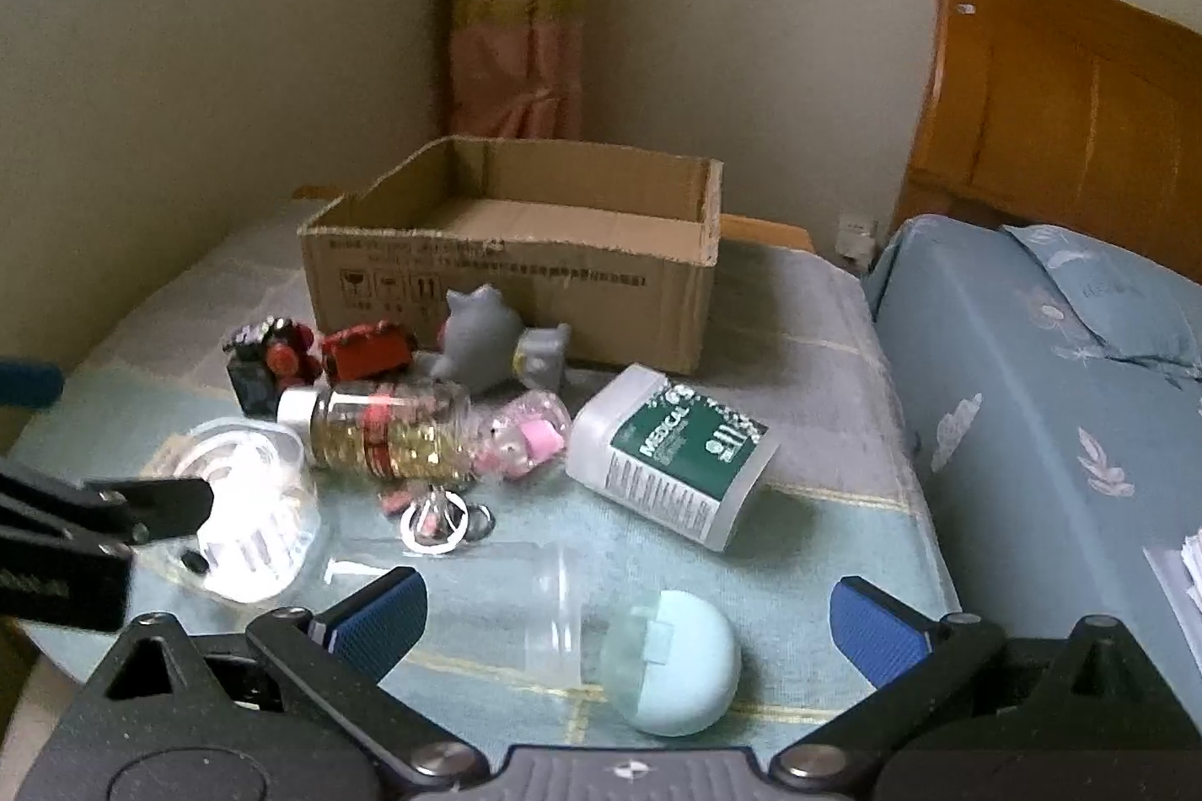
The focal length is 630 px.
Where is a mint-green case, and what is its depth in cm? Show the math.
Position in the image: (676, 658)
Endpoints: (599, 650), (740, 678)
Size in the image = √((740 − 599)² + (678 − 650)²) = 144 px
Real size ≈ 5.3 cm
Distance from the camera = focal length × real size ÷ size in the image = 630 × 5.3 ÷ 144 = 23.2 cm
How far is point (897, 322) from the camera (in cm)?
106.6
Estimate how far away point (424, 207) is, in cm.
50.5
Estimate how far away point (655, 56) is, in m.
1.165
